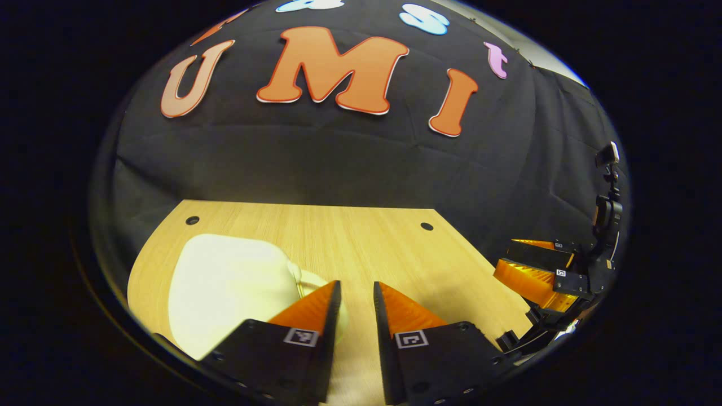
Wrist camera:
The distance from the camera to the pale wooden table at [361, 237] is 56.9 centimetres.
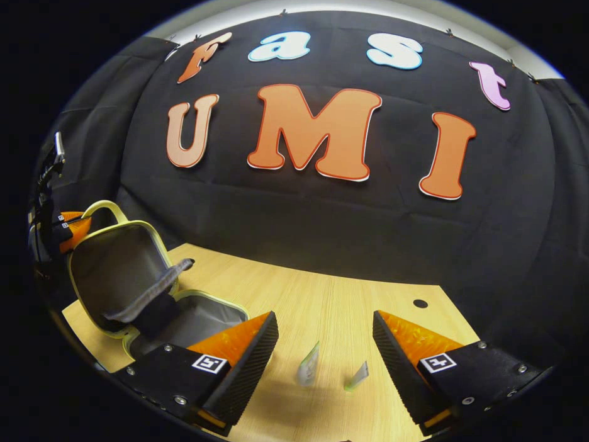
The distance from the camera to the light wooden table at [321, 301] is 54.5 centimetres.
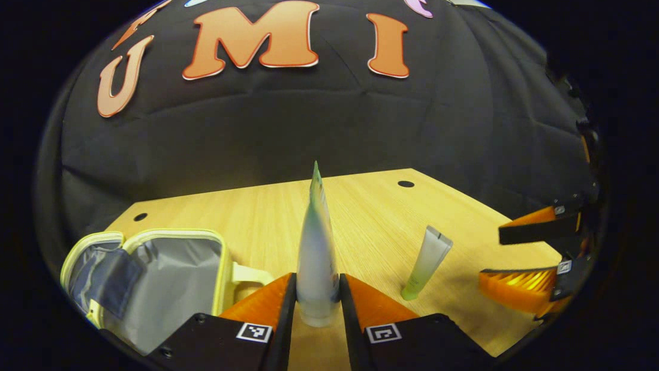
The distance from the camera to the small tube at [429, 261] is 16.7 centimetres.
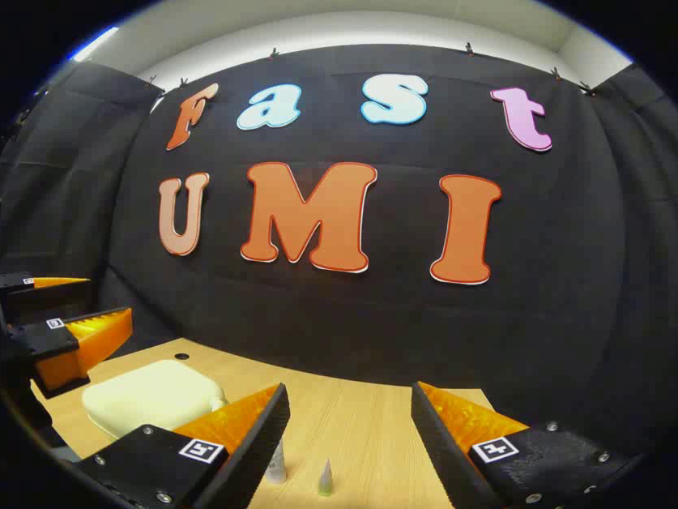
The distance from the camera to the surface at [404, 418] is 50.6 centimetres.
